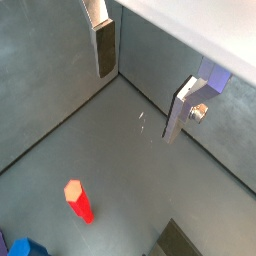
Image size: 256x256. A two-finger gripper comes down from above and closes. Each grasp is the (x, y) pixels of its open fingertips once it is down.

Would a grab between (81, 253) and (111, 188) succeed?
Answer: No

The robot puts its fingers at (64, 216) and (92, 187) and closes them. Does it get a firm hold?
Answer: Yes

